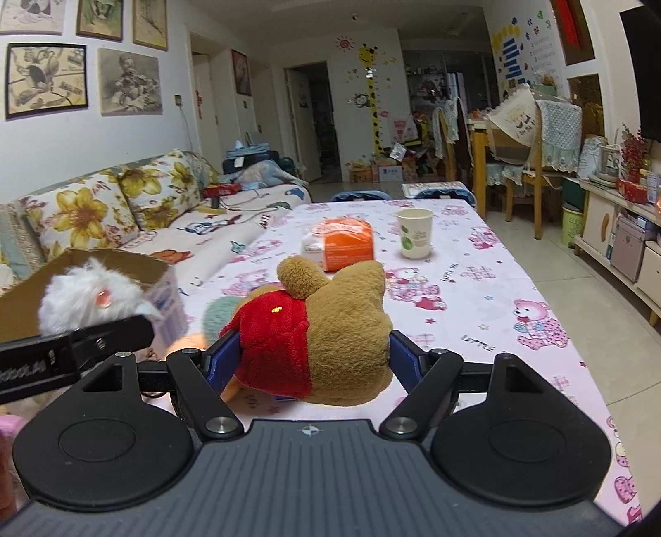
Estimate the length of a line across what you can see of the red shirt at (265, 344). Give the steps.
Actual span ≈ 4.1 cm
Edges: (263, 294), (267, 392)
Apparent span = √((267 − 263)² + (392 − 294)²) = 98 px
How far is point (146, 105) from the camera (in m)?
1.445
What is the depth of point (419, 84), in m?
3.660
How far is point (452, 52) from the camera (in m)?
3.233
